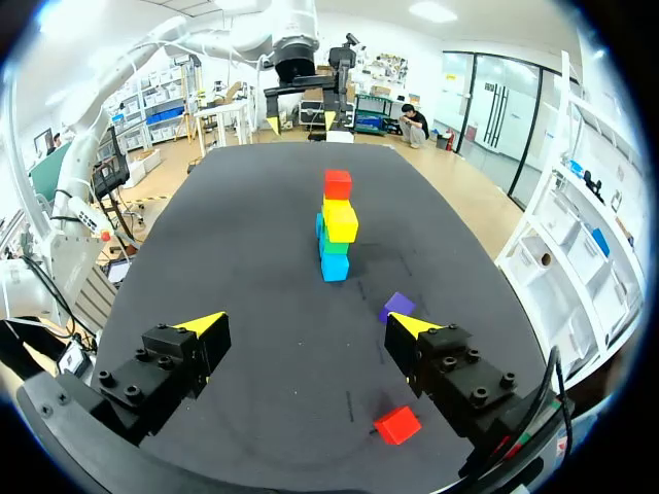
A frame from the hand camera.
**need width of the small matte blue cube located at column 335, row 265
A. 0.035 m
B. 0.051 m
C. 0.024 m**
A

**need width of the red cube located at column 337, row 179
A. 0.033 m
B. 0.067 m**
A

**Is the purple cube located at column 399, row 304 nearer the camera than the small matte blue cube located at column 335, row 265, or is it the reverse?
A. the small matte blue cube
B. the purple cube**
B

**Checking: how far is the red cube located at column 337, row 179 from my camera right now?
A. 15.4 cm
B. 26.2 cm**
B

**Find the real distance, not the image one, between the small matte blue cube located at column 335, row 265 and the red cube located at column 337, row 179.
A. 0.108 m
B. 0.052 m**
A

